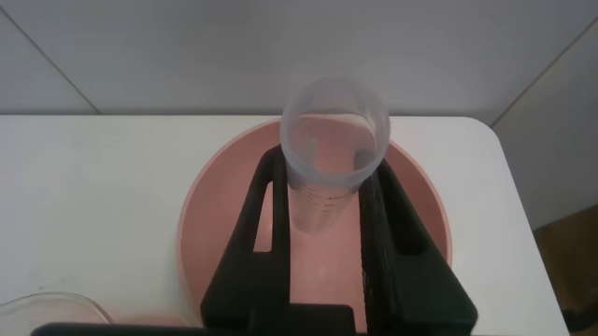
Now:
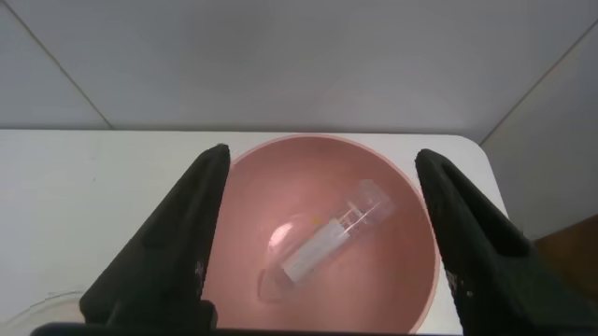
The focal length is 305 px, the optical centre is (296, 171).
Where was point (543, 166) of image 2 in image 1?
[557, 151]
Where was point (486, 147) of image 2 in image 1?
[497, 130]
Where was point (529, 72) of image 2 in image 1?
[550, 46]
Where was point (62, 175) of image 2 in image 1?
[48, 164]
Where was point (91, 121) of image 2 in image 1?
[77, 107]
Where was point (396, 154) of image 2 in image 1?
[402, 139]
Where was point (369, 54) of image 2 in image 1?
[374, 28]
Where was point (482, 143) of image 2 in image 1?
[494, 126]
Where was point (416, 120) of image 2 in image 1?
[423, 102]
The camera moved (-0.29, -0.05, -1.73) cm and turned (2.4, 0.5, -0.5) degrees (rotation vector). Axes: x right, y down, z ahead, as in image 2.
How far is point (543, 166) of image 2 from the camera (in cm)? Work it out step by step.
Match in image 1: (557, 151)
Lens distortion: small
With the camera's turn undone = (557, 151) rotated by (-2.4, -0.5, 0.5) degrees = (552, 166)
Disparity in x = 552 - 543 = 9 px, too small to triangulate
Depth by eye ~ 38.6 cm
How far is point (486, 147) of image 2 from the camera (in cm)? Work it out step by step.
Match in image 1: (497, 130)
Lens distortion: small
With the camera's turn undone = (497, 130) rotated by (-2.4, -0.5, 0.5) degrees = (493, 145)
Disparity in x = 493 - 486 = 7 px, too small to triangulate
Depth by eye ~ 33.6 cm
